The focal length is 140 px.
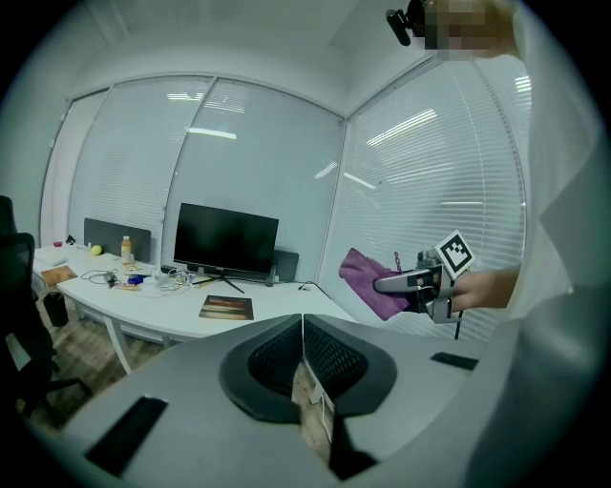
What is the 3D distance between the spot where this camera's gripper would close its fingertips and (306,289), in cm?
101.3

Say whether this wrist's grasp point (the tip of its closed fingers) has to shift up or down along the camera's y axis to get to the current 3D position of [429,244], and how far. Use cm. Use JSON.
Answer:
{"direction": "up", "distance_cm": 5.5}

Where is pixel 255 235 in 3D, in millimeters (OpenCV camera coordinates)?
(-293, -55, 839)

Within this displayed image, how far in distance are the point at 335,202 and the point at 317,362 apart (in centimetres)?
119.8

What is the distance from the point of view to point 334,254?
1.103m

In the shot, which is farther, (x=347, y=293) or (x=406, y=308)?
(x=347, y=293)

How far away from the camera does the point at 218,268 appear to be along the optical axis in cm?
78.7

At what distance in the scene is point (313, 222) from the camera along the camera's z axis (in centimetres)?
115.4

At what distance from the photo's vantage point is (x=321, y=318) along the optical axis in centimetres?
9.8

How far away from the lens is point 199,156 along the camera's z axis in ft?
2.594

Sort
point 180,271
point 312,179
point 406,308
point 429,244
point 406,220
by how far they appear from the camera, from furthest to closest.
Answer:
point 312,179 → point 180,271 → point 406,220 → point 429,244 → point 406,308

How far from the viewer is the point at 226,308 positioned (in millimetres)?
600

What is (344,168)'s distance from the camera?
3.652ft

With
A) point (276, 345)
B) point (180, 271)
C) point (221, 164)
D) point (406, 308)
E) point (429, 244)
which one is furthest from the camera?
point (221, 164)

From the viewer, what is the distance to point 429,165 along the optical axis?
482 millimetres

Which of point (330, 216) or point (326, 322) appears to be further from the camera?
point (330, 216)

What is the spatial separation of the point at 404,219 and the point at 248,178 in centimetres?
100.2

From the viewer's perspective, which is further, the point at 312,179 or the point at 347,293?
the point at 312,179

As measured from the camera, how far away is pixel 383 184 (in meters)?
0.731

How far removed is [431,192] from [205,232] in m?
1.163

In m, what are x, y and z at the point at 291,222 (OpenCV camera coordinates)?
(-0.096, -0.173, 1.093)

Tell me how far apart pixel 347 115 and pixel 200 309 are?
186.0 centimetres

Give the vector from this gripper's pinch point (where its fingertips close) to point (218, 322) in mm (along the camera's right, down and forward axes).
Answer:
(-351, 258, 375)

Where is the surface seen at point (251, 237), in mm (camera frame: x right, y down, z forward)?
(-315, -43, 833)

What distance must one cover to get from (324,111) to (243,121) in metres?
0.741

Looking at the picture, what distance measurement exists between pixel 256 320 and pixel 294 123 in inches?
55.78

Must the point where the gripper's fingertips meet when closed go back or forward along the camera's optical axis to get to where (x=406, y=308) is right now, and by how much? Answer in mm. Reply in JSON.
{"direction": "forward", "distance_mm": 130}
